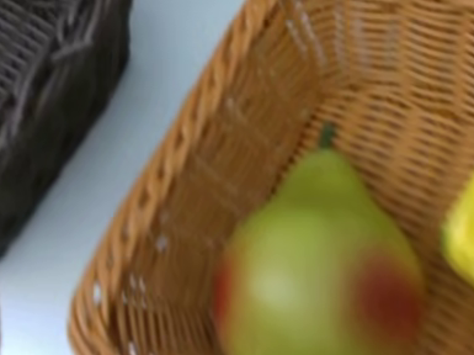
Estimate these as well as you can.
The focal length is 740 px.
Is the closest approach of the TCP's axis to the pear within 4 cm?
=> no
